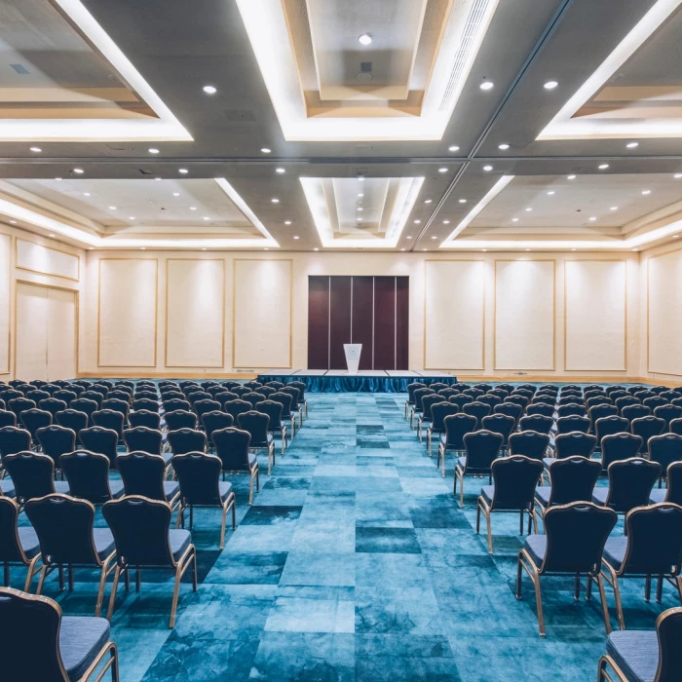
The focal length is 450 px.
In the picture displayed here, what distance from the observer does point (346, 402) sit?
1162 centimetres

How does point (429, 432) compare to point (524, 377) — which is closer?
point (429, 432)

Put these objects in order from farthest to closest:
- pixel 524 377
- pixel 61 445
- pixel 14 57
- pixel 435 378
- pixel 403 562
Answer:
pixel 524 377 > pixel 435 378 > pixel 14 57 > pixel 61 445 > pixel 403 562

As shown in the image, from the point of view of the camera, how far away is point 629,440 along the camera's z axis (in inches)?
188

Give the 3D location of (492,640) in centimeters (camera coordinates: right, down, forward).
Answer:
(90, 178, 265)

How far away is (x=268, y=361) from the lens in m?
16.9

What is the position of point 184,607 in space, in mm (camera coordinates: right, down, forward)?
(-1031, 1757, 2941)

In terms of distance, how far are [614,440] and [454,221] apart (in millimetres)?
9042

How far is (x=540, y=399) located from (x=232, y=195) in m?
8.46

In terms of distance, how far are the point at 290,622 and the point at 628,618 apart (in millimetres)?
2178

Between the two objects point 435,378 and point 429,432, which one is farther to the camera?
point 435,378

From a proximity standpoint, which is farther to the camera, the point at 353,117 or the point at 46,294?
the point at 46,294

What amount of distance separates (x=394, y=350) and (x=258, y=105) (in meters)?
12.0

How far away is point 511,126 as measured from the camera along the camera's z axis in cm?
680

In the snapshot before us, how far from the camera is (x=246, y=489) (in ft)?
17.2

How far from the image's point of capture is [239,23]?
4492mm

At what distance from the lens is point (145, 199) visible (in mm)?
12609

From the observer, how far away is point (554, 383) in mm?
16438

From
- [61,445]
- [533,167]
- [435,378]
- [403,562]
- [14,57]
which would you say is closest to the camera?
[403,562]

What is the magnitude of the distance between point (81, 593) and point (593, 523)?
342 cm

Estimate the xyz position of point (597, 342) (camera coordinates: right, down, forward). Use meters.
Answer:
(9.48, 0.05, 16.48)

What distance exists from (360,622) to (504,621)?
91cm

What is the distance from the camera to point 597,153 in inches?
311
